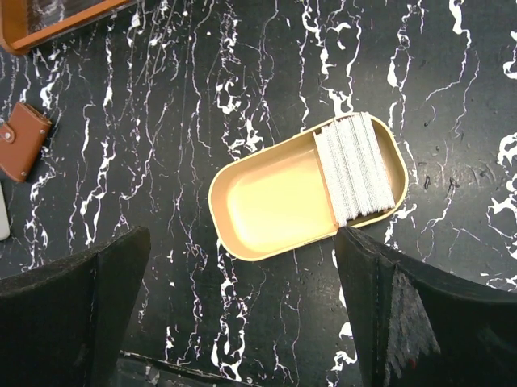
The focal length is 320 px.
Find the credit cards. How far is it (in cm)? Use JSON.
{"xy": [357, 168], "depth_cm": 26.8}
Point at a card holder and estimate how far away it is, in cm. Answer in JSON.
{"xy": [23, 141], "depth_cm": 47.5}
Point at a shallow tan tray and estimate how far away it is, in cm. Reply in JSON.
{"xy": [266, 205], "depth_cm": 35.3}
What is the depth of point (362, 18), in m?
0.33
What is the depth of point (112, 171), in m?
0.43
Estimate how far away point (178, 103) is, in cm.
40.3
